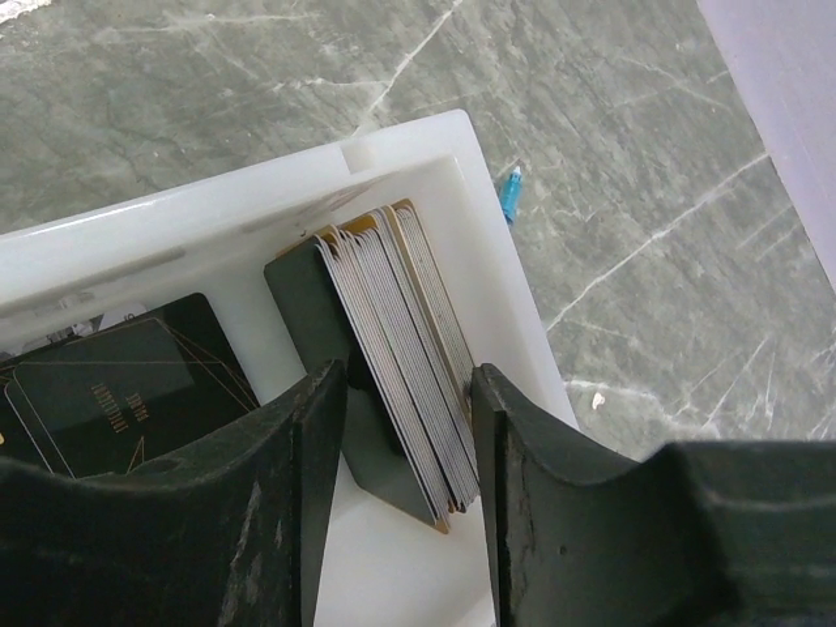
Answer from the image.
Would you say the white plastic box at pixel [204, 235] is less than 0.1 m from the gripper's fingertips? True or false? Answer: True
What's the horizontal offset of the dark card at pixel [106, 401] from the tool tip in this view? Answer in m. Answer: left 0.085
